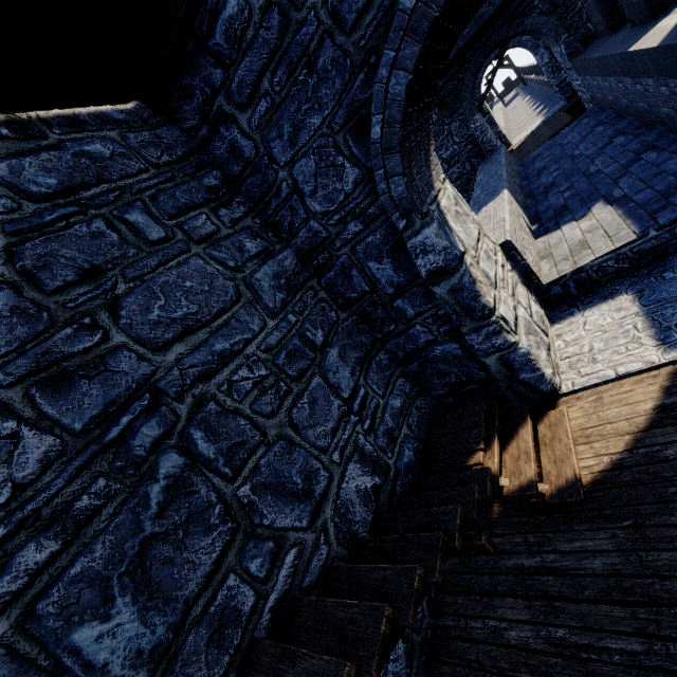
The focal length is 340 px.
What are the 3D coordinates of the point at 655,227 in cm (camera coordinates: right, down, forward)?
(436, -152, 466)

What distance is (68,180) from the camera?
291 cm

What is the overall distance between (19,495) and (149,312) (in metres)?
1.48

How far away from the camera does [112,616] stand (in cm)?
196

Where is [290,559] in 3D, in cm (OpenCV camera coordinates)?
(-39, 180, 276)

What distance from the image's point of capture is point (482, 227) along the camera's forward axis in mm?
5258

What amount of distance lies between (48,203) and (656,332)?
20.8 ft

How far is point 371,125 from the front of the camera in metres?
3.27

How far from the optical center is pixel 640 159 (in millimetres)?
6457

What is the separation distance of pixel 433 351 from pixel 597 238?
11.5ft

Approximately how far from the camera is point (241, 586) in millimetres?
2453

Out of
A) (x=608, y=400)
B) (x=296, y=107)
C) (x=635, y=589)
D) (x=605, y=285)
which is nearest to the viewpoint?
(x=635, y=589)

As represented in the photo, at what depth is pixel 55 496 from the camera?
2020 millimetres

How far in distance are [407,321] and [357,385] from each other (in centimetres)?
113

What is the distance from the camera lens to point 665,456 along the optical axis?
9.97ft

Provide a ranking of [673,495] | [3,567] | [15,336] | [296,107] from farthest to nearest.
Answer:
[296,107], [673,495], [15,336], [3,567]

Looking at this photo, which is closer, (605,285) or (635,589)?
(635,589)

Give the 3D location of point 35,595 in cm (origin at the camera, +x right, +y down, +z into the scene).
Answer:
(-162, 137, 181)

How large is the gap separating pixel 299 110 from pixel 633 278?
5.12 m

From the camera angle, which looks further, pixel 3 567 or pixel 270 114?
pixel 270 114

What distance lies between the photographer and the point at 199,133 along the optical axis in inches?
156

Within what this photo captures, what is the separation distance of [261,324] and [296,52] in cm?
264

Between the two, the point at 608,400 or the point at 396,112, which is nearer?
the point at 396,112
